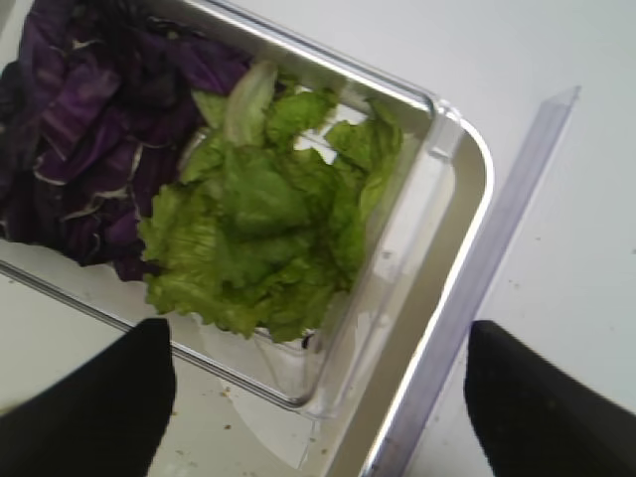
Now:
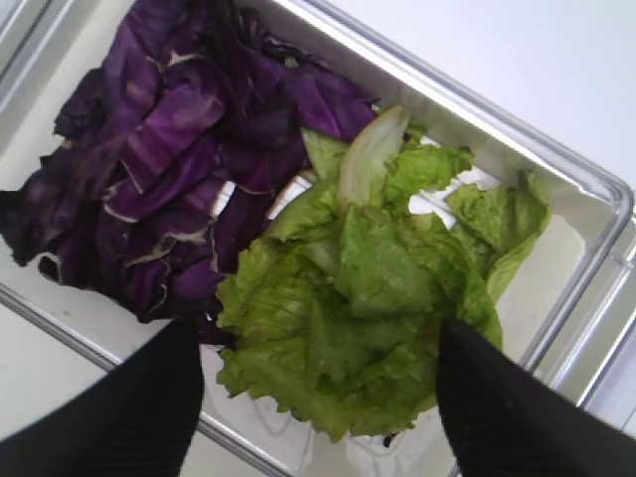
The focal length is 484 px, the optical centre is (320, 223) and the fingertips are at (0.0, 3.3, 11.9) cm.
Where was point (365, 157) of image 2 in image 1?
[241, 105]
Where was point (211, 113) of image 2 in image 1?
[108, 85]
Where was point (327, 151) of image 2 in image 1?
[215, 106]
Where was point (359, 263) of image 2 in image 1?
[239, 189]
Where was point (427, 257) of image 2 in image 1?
[309, 183]
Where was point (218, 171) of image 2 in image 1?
[128, 135]
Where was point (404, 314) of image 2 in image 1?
[288, 229]
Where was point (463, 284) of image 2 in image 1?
[333, 198]
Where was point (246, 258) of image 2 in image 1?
[158, 202]
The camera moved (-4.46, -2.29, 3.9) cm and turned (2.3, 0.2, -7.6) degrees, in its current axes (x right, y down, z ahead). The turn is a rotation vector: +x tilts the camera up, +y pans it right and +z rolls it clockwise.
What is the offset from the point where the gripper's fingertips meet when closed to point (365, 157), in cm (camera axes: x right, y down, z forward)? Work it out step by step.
Match in image 1: (241, 105)
Lens distortion: small
Without the rotation = (241, 105) rotated by (-2.3, -0.2, 7.6) degrees = (255, 116)
Disparity in x = 255 − 365 = -110 px
Pixels from centre = 255 − 320 = -65 px
Depth = (focal length × move right − pixels from centre × move ahead) ÷ disparity = (484 × (-4.46) − (-65) × 3.9) ÷ (-110) = (-2158.64 − (-253.5)) ÷ (-110) = -1905.14 ÷ (-110) = 17.3 cm
Right of the camera = (x − centre x) × depth ÷ focal length = (365 − 320) × 17.3 ÷ 484 = 1.6 cm
Down from the camera = (y − centre y) × depth ÷ focal length = (157 − 223) × 17.3 ÷ 484 = -2.4 cm
Offset = (right, down, depth) − fingertips = (1.6, -2.4, 17.3) − (0.0, 3.3, 11.9) = (1.6, -5.7, 5.4) cm
If I closed now, would that point be between the fingertips? no
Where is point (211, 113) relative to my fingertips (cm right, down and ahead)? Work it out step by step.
Match in image 1: (108, 85)
Lens distortion: small
Without the rotation = (108, 85) rotated by (-2.3, -0.2, 7.6) degrees = (127, 79)
Disparity in x = 127 − 211 = -84 px
Pixels from centre = 127 − 320 = -193 px
Depth = (focal length × move right − pixels from centre × move ahead) ÷ disparity = (484 × (-4.46) − (-193) × 3.9) ÷ (-84) = (-2158.64 − (-752.7)) ÷ (-84) = -1405.94 ÷ (-84) = 16.7 cm
Right of the camera = (x − centre x) × depth ÷ focal length = (211 − 320) × 16.7 ÷ 484 = -3.8 cm
Down from the camera = (y − centre y) × depth ÷ focal length = (113 − 223) × 16.7 ÷ 484 = -3.8 cm
Offset = (right, down, depth) − fingertips = (-3.8, -3.8, 16.7) − (0.0, 3.3, 11.9) = (-3.8, -7.1, 4.8) cm
If I closed now, would that point be between the fingertips? no
